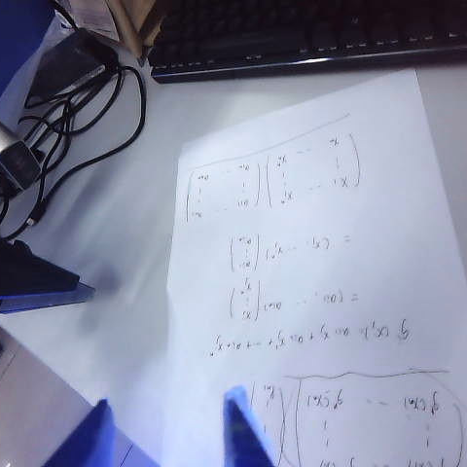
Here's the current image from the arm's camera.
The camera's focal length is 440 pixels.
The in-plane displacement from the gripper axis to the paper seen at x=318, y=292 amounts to 8.1 cm to the right and 11.3 cm down.
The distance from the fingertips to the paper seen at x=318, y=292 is 22.5 cm.
